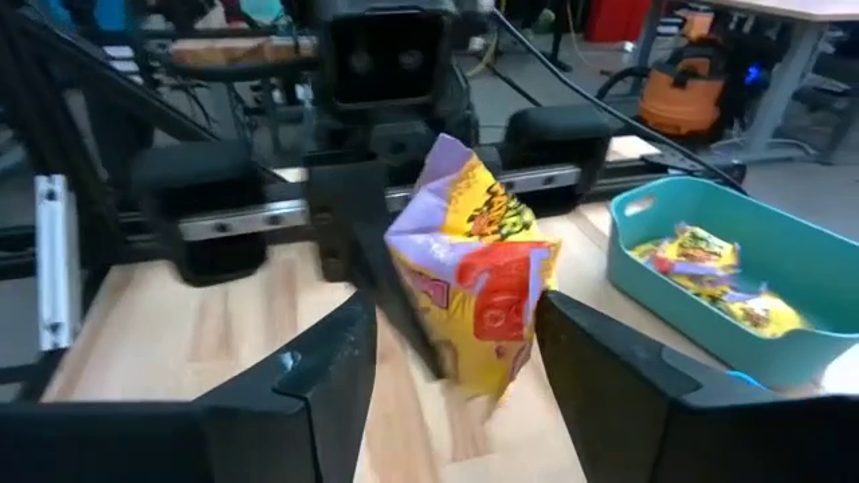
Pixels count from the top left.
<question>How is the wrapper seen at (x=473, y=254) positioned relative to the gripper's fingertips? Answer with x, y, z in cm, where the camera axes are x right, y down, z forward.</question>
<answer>[0.0, -1.5, -1.2]</answer>
